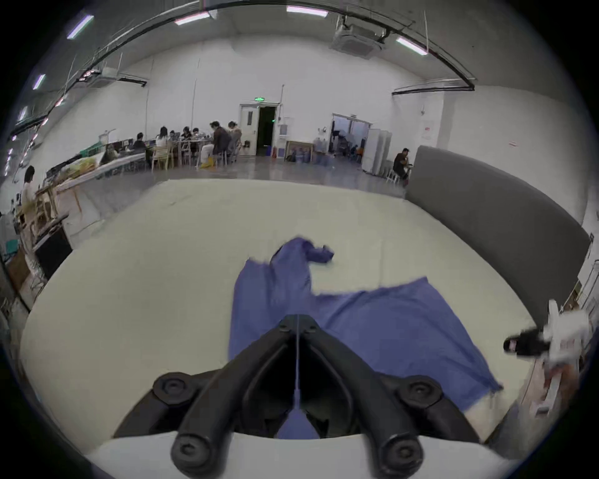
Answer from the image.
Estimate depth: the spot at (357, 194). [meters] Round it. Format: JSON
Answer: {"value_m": 1.16}
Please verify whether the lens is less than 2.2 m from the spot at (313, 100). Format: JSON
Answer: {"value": false}
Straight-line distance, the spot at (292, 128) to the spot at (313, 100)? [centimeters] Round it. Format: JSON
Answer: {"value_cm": 141}
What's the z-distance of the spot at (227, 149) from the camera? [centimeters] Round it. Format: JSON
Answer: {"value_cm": 419}
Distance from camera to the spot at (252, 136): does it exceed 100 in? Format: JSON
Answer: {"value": true}
